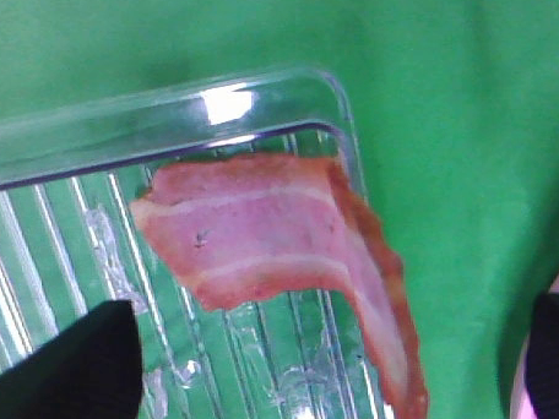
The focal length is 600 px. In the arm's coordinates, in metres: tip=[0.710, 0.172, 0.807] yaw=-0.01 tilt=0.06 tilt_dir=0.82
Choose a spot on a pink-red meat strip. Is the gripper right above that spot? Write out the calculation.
Pink-red meat strip: at (251, 226)
Going straight down, the gripper lands at: (320, 226)
Error right in the picture ~ -0.021 m
Error up in the picture ~ -0.005 m
Picture right, in the arm's axes = (cos(yaw), sin(yaw)) = (cos(-0.01), sin(-0.01)) = (1.000, -0.010)
Picture up, in the arm's axes = (-sin(yaw), cos(yaw)) = (0.010, 1.000)
Move = error right * picture right + error up * picture up = -0.021 * (1.000, -0.010) + (-0.005) * (0.010, 1.000) = (-0.021, -0.005) m
Target = tip + move = (0.710, 0.172) + (-0.021, -0.005) = (0.689, 0.167) m
Length of the move = sqrt((-0.021)**2 + (-0.005)**2) = 0.022 m
Lined up (within 0.02 m)? 0.022 >= 0.02, so no
